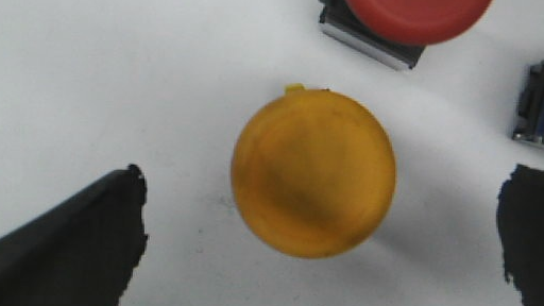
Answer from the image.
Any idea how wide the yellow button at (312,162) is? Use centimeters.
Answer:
4 centimeters.
